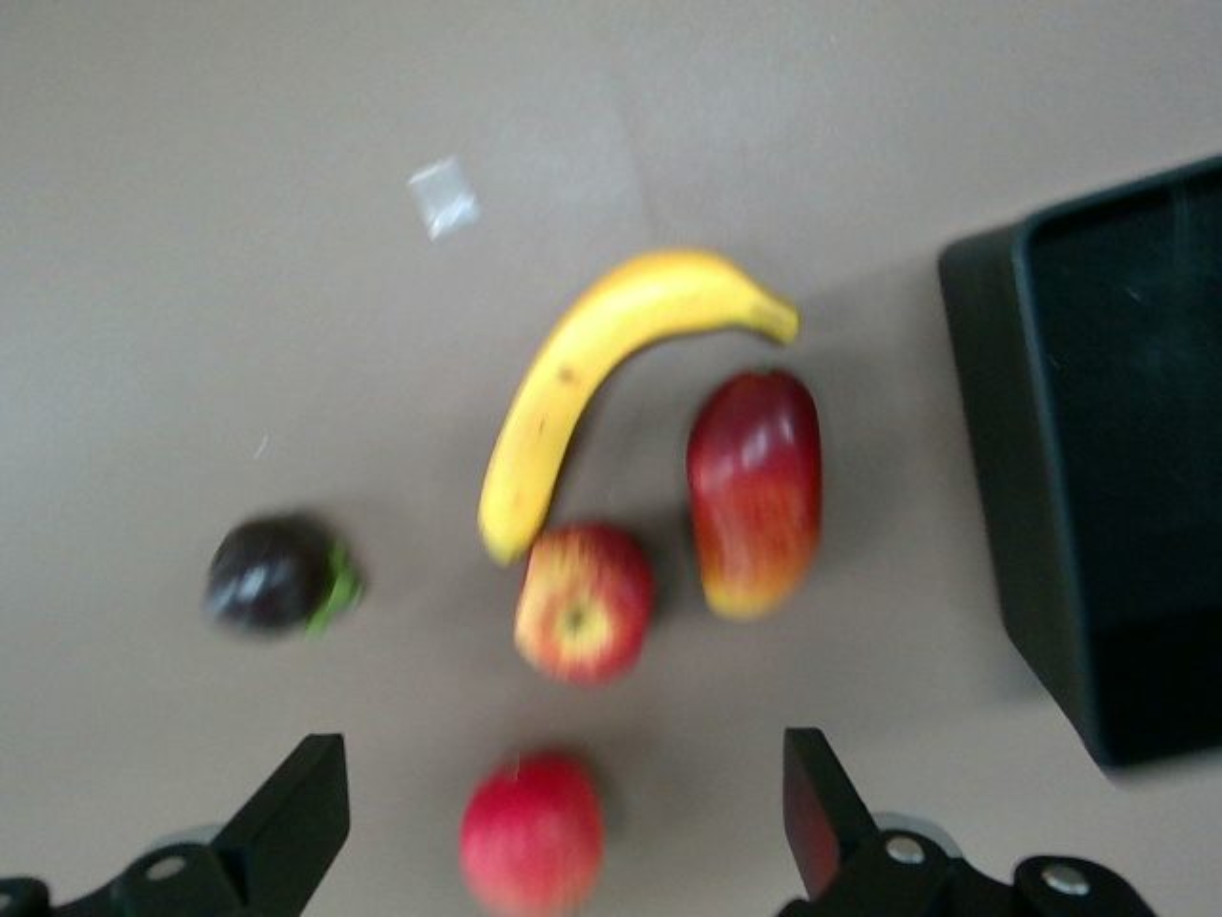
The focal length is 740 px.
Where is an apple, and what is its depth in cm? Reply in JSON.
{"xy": [583, 602], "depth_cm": 34.6}
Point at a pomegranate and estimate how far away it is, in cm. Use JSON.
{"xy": [531, 831], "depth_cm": 37.9}
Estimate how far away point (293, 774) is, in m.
0.130
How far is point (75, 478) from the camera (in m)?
0.395
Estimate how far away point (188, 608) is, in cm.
41.4
